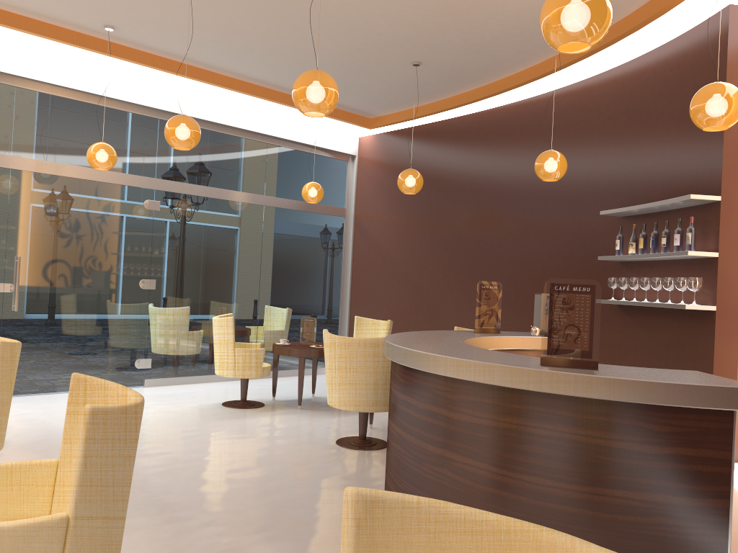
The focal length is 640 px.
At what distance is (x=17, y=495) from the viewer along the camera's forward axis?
247 centimetres

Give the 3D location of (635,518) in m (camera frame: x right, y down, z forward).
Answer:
(1.13, 1.03, 2.71)

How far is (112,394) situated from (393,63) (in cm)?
581

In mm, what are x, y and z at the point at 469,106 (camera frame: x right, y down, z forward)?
(1341, -2264, 8525)

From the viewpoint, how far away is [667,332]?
5643mm

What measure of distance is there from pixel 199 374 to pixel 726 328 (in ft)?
20.5

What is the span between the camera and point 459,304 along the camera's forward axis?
8.55 m

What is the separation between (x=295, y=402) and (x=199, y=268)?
91.0 inches

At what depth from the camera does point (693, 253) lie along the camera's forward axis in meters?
5.01

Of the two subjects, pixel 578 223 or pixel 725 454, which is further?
pixel 578 223

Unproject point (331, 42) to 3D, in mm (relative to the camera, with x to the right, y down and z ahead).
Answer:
(-396, -2498, 6827)

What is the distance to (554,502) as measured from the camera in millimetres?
2844

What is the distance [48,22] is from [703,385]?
22.8 ft

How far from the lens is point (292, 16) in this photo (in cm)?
619

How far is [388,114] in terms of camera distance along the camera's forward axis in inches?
376

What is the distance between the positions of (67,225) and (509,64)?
17.6 feet

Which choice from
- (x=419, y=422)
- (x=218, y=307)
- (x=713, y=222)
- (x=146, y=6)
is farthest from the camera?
(x=218, y=307)

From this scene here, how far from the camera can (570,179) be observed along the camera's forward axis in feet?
23.3

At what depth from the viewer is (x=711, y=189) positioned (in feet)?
16.9

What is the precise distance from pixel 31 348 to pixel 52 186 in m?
1.84

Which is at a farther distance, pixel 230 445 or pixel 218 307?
pixel 218 307

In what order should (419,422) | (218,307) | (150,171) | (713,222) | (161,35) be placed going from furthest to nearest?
(218,307) → (150,171) → (161,35) → (713,222) → (419,422)
